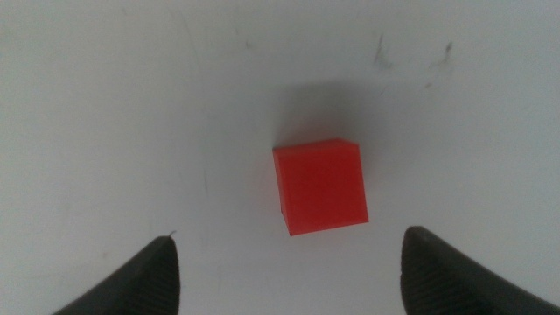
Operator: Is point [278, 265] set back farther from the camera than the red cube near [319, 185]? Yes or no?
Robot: Yes.
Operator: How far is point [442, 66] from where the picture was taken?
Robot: Around 276 millimeters.
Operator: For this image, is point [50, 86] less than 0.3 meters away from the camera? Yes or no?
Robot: Yes.
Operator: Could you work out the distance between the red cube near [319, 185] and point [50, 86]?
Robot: Around 183 millimeters.
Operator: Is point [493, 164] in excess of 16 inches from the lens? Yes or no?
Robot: No.
